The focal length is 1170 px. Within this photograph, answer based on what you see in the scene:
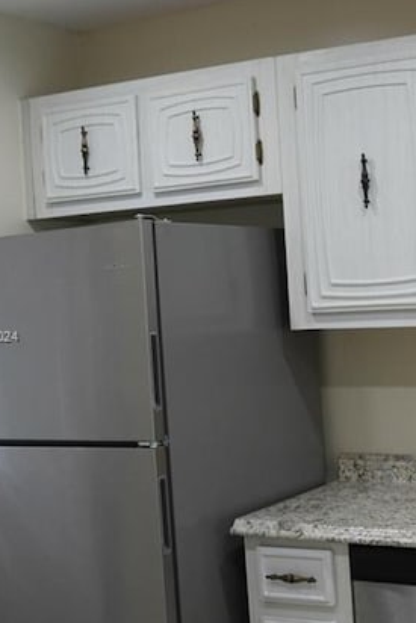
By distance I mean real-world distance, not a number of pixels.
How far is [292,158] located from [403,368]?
2.44 ft

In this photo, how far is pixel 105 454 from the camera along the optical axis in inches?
119

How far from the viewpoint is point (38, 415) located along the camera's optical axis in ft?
10.4

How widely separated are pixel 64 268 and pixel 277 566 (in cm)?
96

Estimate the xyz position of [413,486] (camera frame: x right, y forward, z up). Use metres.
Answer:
(0.61, 3.44, -0.52)

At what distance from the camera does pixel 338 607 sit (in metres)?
2.95

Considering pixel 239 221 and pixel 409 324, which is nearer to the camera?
pixel 409 324

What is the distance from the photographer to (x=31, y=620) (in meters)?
3.21

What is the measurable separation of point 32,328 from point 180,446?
52cm

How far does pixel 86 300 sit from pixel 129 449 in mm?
399

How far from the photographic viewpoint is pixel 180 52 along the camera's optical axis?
12.7 ft

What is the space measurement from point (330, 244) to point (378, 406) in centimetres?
64

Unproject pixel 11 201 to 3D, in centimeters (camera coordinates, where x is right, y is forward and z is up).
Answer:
(-62, 378, 35)

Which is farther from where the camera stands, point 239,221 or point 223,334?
point 239,221

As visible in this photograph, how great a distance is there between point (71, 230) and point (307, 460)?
101cm

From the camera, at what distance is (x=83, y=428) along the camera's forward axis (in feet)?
10.1

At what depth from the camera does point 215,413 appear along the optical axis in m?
3.10

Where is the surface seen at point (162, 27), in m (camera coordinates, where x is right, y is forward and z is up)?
(-0.15, 3.93, 0.94)

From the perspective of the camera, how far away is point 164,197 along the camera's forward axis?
3.51m

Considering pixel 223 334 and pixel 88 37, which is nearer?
pixel 223 334

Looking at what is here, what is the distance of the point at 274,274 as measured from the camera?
11.0ft
